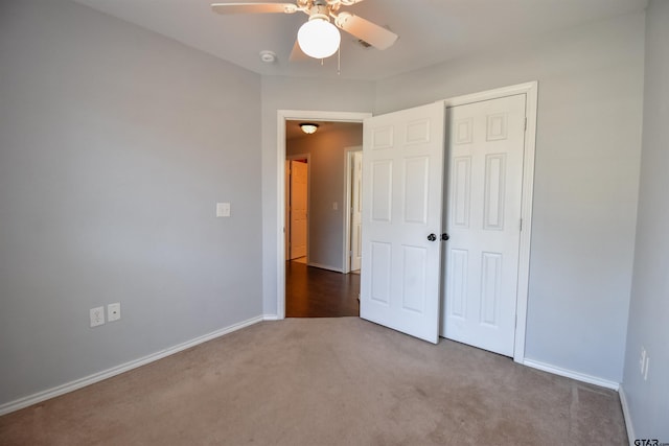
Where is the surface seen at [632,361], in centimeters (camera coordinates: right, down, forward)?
(167, 78, 171)

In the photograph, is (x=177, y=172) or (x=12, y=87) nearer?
(x=12, y=87)

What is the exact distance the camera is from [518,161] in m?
2.27

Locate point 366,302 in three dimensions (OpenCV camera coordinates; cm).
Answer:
(32, 80, 309)

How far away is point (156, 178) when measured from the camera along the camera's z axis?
2279 mm

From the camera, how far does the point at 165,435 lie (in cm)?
156

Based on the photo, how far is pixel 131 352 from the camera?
7.18 feet

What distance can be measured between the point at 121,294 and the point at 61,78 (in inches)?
55.1

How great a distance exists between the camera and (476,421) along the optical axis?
1676 millimetres

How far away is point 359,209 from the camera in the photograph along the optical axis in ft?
17.3

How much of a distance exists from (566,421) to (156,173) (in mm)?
3042

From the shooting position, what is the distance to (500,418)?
1.70 metres

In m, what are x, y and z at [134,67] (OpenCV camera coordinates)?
(-1.39, -1.08, 2.12)

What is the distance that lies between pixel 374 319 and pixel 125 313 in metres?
2.09

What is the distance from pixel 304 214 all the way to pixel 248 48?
14.6 ft

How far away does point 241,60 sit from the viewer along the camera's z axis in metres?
2.64

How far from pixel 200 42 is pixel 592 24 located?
108 inches

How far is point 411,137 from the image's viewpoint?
2676 mm

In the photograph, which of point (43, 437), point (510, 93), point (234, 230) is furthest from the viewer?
point (234, 230)

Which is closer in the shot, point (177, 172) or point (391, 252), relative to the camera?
point (177, 172)

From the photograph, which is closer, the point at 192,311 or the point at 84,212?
the point at 84,212

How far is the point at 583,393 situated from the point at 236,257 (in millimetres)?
2764

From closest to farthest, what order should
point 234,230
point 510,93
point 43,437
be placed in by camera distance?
point 43,437
point 510,93
point 234,230
